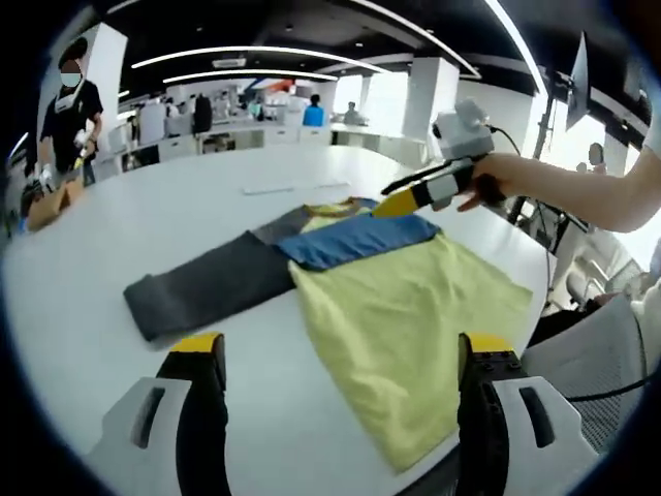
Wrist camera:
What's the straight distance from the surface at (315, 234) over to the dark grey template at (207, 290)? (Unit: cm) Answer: 19.4 cm
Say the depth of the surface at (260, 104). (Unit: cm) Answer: 454.0 cm
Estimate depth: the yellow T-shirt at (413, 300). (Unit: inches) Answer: 10.4 in
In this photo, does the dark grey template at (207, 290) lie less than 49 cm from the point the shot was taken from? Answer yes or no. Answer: yes
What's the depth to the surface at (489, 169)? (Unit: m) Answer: 0.213 m
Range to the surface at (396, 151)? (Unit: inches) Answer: 118.8 in
